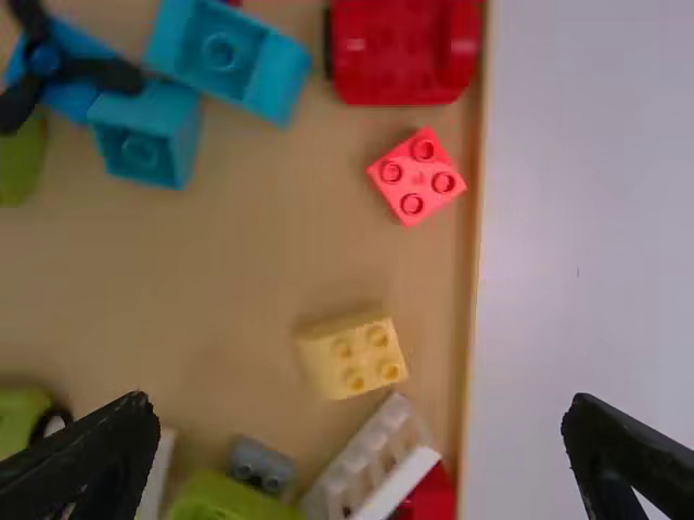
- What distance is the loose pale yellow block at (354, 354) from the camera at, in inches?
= 7.7
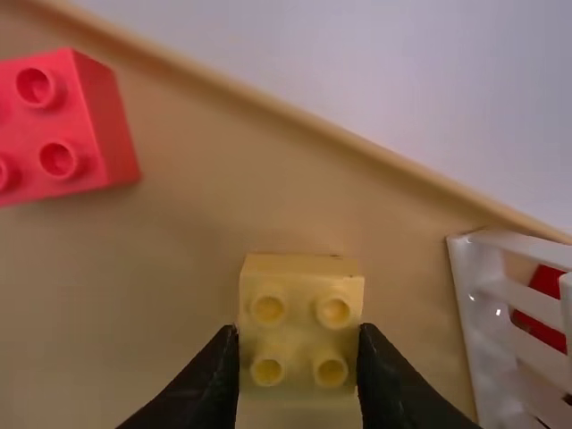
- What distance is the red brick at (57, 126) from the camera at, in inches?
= 3.2
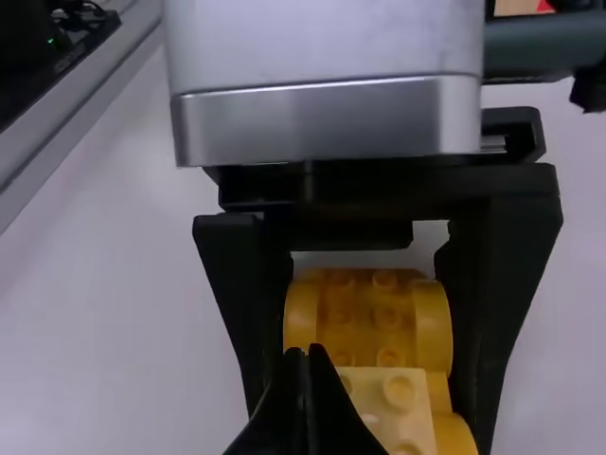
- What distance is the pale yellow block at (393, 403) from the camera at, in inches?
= 3.6
